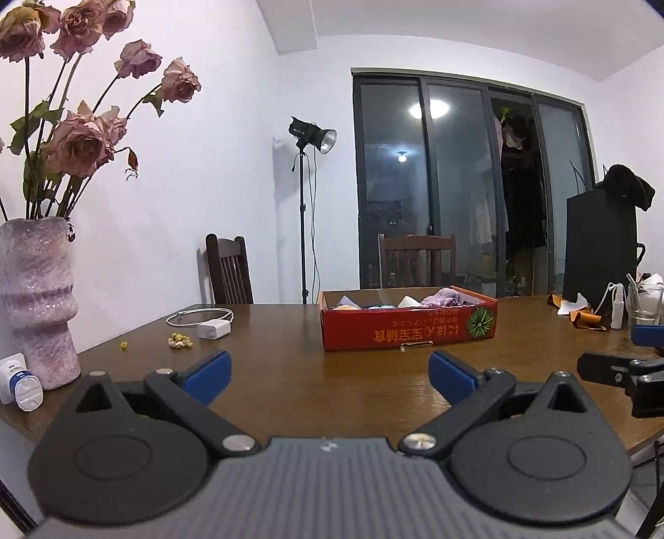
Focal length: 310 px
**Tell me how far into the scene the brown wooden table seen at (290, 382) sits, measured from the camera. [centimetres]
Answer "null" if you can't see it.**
40

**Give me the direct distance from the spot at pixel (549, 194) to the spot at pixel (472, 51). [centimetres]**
146

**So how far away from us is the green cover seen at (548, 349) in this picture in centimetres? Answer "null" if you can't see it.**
null

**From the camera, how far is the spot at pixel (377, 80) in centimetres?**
220

